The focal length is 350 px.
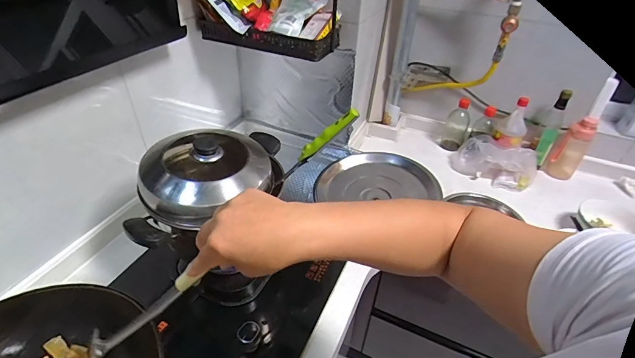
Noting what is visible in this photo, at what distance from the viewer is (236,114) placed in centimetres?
146.8

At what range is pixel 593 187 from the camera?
1.149 m

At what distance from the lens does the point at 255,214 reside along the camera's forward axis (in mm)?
351

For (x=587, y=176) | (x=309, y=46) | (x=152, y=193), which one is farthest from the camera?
(x=587, y=176)

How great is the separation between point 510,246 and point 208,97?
1.165 m

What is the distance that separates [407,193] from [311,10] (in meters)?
0.628

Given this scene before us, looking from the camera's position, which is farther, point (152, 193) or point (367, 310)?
point (367, 310)

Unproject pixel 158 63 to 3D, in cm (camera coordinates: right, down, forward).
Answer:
(-43.7, -31.7, 96.5)

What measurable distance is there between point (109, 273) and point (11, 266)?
7.19 inches

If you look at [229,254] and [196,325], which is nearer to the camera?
[229,254]

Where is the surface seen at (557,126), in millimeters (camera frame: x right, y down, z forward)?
(830, -182, 1213)

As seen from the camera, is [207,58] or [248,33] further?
[207,58]

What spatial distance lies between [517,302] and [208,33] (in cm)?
103.6

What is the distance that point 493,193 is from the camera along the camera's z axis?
1.210m

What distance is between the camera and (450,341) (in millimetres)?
1201

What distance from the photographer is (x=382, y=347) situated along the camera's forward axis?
141.0cm

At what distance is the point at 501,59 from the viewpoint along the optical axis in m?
1.132

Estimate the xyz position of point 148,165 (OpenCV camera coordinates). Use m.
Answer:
(-0.312, -0.024, 0.649)

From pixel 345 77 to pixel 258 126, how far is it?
44.9 centimetres

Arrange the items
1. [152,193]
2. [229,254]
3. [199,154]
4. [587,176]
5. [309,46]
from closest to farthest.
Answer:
[229,254] < [152,193] < [199,154] < [309,46] < [587,176]

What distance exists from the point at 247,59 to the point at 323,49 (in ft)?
1.257

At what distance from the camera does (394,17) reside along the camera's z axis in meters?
1.332

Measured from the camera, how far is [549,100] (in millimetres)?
1245
